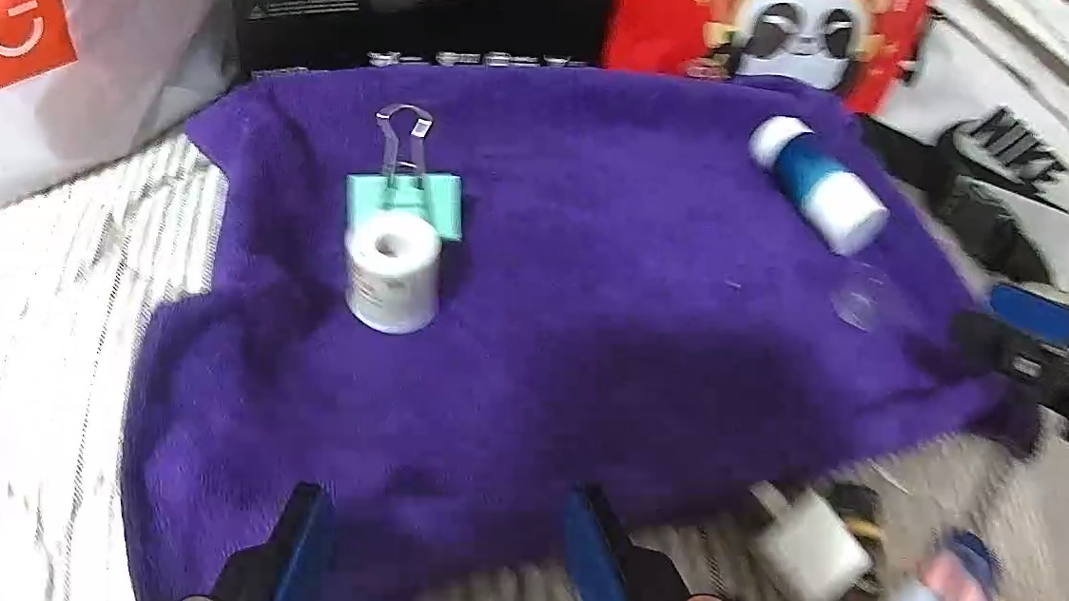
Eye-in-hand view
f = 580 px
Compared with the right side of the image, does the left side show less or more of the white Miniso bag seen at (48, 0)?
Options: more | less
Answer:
more
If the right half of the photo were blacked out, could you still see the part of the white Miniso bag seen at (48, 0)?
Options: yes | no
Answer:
yes
